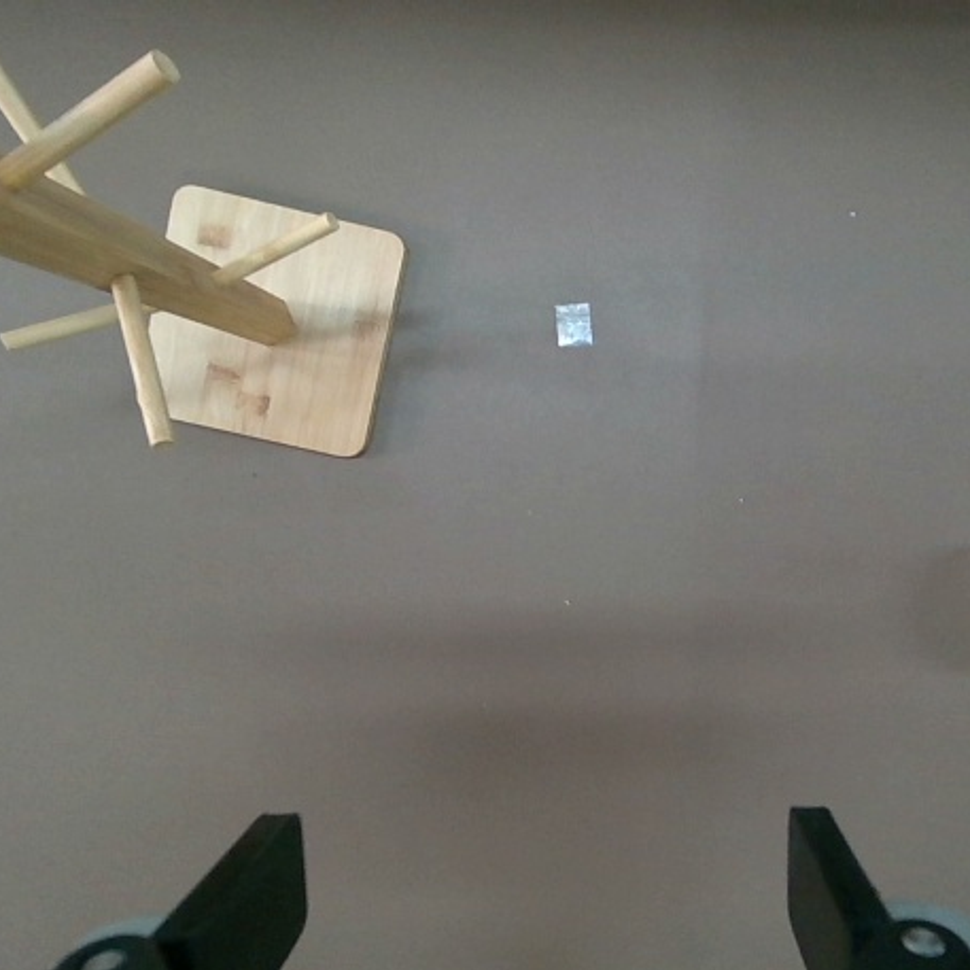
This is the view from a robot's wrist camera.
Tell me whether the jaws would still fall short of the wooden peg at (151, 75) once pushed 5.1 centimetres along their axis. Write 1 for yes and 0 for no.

1

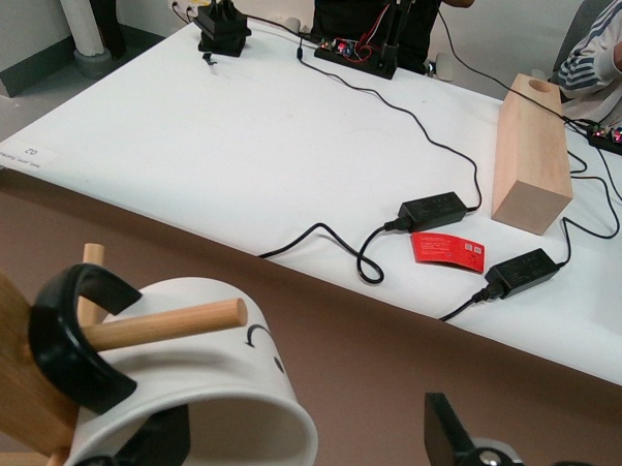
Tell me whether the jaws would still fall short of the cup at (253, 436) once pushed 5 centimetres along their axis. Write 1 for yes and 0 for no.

0

